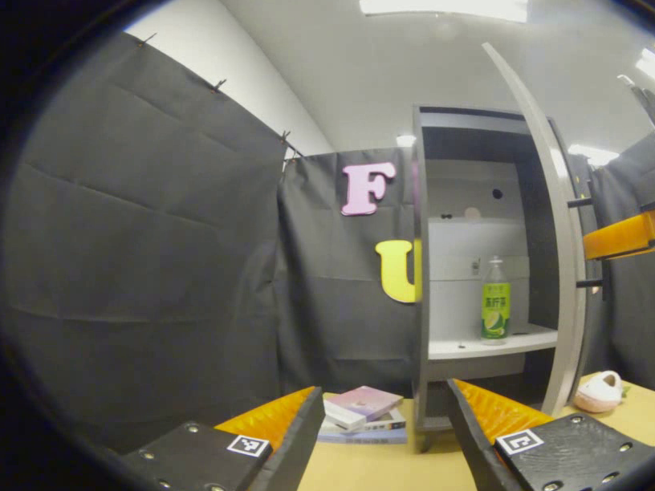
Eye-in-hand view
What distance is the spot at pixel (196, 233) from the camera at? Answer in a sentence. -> The camera is separated from the spot at pixel (196, 233) by 909 mm.
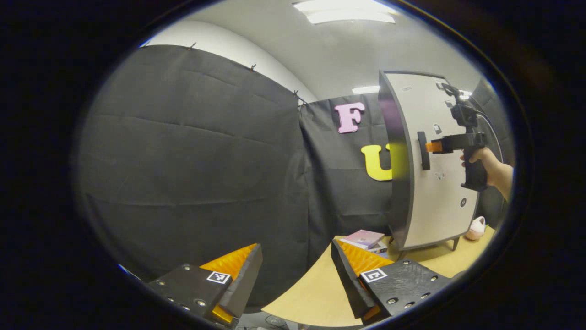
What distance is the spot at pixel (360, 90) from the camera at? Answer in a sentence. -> The camera is separated from the spot at pixel (360, 90) by 2818 mm.
